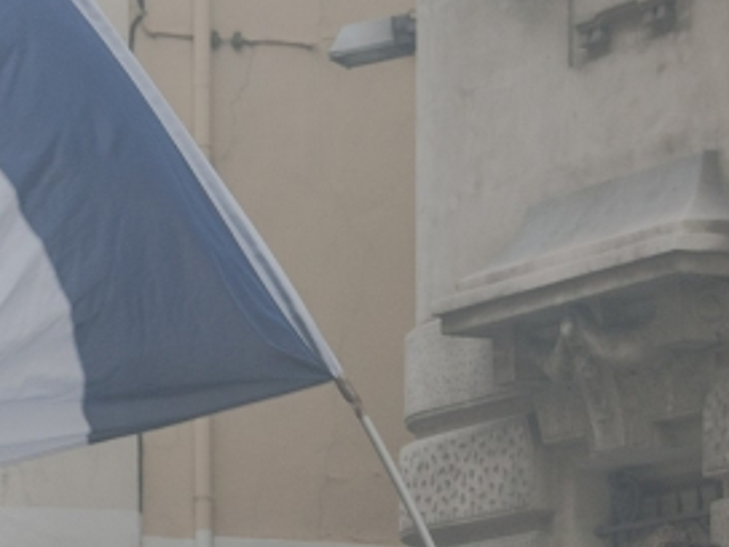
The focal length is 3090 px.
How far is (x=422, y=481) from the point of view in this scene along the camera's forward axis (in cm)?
1085

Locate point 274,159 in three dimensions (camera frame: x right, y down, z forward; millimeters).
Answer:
(-432, -549, 14884)

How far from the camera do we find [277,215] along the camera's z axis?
1484cm

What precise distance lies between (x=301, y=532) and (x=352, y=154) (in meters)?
1.88

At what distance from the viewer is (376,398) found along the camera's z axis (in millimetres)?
14954

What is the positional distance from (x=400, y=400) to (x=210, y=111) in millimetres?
1688

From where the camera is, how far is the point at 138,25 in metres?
14.6

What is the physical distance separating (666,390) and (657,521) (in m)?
0.62

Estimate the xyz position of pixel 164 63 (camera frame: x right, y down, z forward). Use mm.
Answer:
(-946, -998, 14638)

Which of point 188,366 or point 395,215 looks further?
point 395,215

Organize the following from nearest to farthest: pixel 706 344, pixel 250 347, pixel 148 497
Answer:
pixel 250 347 → pixel 706 344 → pixel 148 497

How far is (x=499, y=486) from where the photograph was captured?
410 inches

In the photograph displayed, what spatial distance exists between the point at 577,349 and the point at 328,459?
5011mm

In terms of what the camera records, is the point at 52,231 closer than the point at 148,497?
Yes

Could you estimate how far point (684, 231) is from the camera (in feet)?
30.5

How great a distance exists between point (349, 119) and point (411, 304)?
37.7 inches

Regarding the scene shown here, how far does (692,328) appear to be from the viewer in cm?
948

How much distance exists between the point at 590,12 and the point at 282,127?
4907 mm

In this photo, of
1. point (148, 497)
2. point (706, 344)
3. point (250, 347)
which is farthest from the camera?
point (148, 497)

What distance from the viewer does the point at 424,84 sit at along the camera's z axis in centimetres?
1113

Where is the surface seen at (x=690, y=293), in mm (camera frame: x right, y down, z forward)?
(992, 61, 9499)

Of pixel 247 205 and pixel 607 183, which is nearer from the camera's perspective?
pixel 607 183

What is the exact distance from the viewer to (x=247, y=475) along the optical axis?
14.6 m
